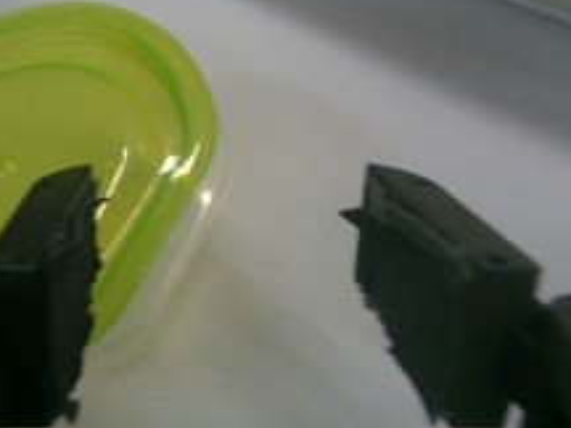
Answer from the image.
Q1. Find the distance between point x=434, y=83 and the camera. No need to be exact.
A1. 8 in or so.

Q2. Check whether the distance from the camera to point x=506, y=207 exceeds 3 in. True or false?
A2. True.

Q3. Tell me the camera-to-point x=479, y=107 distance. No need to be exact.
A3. It's 7 in away.

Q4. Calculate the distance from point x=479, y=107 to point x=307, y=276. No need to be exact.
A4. I get 3 in.

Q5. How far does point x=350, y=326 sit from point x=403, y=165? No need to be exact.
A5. 2 in or so.

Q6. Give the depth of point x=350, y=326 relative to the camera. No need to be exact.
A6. I'd say 7 in.

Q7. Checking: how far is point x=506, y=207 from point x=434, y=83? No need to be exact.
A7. ~2 in

